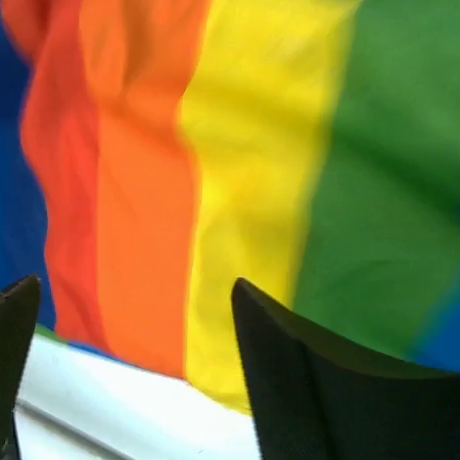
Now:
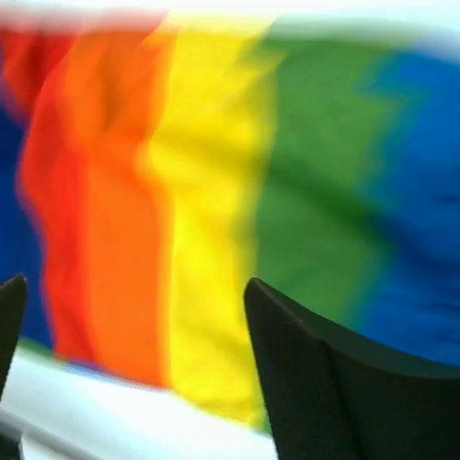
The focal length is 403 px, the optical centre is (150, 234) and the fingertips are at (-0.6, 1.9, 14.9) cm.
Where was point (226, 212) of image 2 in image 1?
[276, 187]
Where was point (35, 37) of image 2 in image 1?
out of view
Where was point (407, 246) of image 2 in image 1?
out of view
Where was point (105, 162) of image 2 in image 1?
[126, 121]
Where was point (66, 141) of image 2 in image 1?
[78, 95]
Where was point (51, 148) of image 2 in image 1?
[58, 103]
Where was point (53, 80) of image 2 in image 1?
[64, 21]
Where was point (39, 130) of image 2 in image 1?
[45, 80]
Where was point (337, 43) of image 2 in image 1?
out of view
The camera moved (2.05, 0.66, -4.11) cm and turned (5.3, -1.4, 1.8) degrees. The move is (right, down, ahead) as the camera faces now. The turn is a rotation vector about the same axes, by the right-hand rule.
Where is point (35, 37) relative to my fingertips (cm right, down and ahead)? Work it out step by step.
Same point in image 1: out of view, so can't triangulate
Depth: about 26.7 cm
Right of the camera: about -7.7 cm
Down from the camera: about -13.2 cm
From the fingertips = (right, down, depth) - fingertips = (-7.7, -13.2, 26.7) - (-0.6, 1.9, 14.9) = (-7.1, -15.1, 11.8) cm
Is that point where the fingertips would close? no
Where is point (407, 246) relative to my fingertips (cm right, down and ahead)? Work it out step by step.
Same point in image 1: out of view, so can't triangulate
Depth: about 19.4 cm
Right of the camera: about 12.6 cm
Down from the camera: about 0.6 cm
From the fingertips = (right, down, depth) - fingertips = (12.6, 0.6, 19.4) - (-0.6, 1.9, 14.9) = (13.2, -1.3, 4.5) cm
Is that point where the fingertips would close? no
